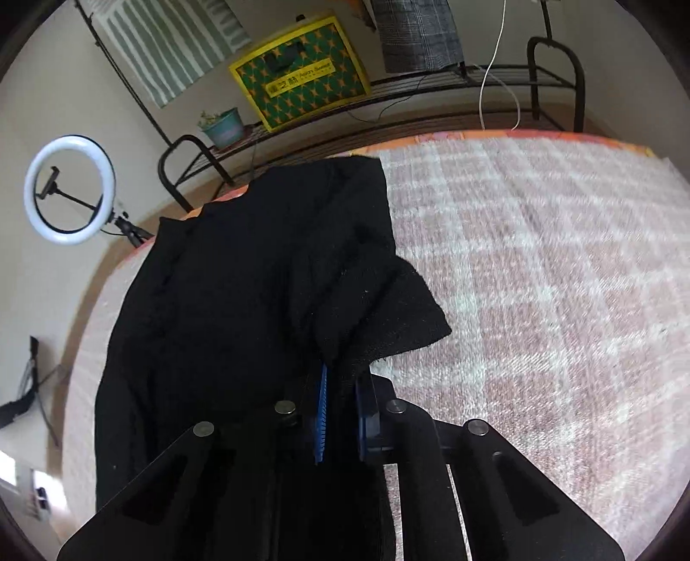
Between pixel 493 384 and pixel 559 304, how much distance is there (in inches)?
2.34

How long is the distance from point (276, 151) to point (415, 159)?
1.012 meters

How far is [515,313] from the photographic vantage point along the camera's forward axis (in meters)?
0.117

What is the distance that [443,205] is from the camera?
0.572 feet

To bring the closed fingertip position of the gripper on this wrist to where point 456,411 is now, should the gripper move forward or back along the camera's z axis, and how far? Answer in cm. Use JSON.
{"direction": "back", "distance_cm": 2.5}

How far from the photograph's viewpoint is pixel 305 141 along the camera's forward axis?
98.8cm

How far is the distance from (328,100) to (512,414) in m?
0.768

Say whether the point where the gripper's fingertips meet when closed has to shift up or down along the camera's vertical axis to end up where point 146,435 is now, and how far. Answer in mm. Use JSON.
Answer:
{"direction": "down", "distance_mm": 87}

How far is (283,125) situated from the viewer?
0.666 metres

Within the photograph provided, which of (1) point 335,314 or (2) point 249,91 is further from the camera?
(2) point 249,91

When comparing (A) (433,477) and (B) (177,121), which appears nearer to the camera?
(A) (433,477)

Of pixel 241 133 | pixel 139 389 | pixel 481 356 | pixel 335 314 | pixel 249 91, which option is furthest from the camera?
pixel 241 133

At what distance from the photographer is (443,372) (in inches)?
4.60

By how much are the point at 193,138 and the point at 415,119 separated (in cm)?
91.1

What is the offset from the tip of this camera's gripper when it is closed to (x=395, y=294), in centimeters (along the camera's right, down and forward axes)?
(2.7, -3.3, 0.6)

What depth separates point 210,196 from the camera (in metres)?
1.149

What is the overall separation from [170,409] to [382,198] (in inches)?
9.20

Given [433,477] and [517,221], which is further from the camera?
[517,221]

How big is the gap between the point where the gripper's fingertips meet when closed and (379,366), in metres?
0.019

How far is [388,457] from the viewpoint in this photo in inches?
2.65

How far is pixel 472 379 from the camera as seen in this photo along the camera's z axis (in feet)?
0.358

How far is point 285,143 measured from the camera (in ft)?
3.285

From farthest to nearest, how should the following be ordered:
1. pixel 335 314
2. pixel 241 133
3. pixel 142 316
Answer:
pixel 241 133, pixel 142 316, pixel 335 314

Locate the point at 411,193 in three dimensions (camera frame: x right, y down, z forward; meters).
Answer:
(0.054, -0.072, 0.192)

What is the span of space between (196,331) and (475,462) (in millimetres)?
209

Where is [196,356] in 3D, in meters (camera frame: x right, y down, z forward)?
(-0.112, 0.054, 0.181)

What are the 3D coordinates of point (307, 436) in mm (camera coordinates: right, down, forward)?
(-10, 44, 70)
